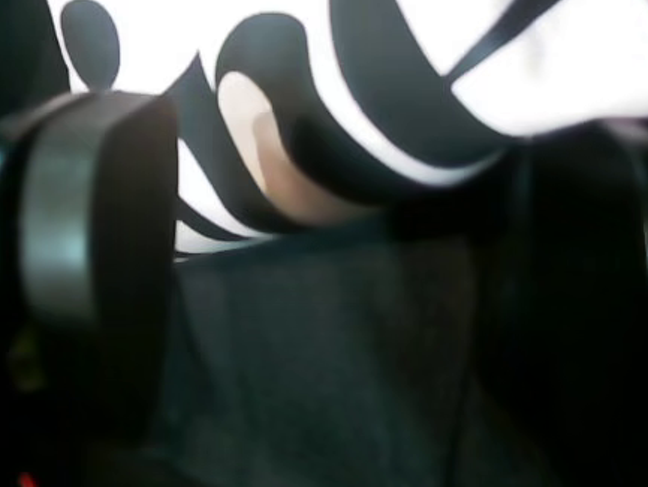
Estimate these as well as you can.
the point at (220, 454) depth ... 0.26m
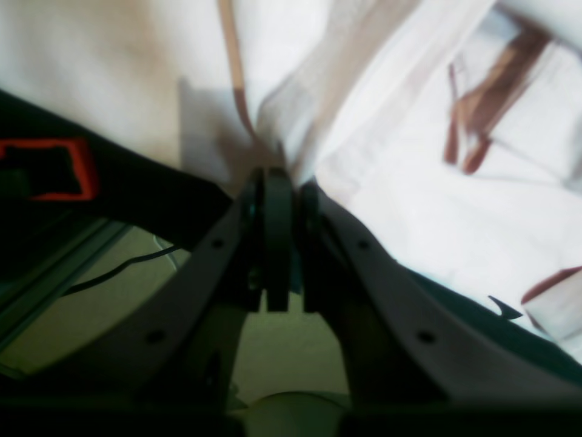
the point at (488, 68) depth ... 0.11m
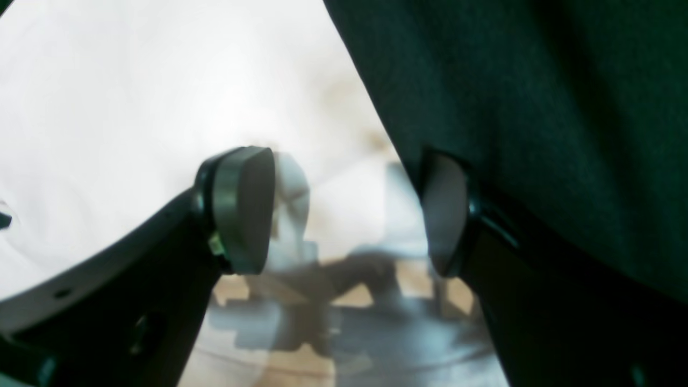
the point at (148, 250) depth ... 0.06m
